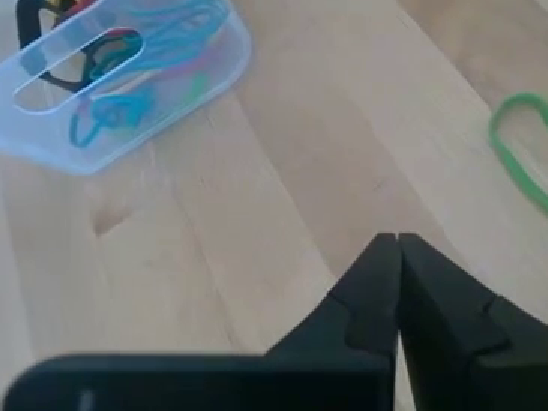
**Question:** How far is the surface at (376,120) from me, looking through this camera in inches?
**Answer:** About 8in

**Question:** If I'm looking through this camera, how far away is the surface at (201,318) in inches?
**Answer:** About 8in

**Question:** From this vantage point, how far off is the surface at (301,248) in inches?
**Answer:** About 8in

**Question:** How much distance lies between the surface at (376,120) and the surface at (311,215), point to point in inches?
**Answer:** About 2in

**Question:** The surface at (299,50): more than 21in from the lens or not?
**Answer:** Nope

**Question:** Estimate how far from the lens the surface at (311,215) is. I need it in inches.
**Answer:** About 8in

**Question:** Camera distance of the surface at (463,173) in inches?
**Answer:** About 7in

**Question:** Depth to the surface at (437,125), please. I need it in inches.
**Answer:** About 8in

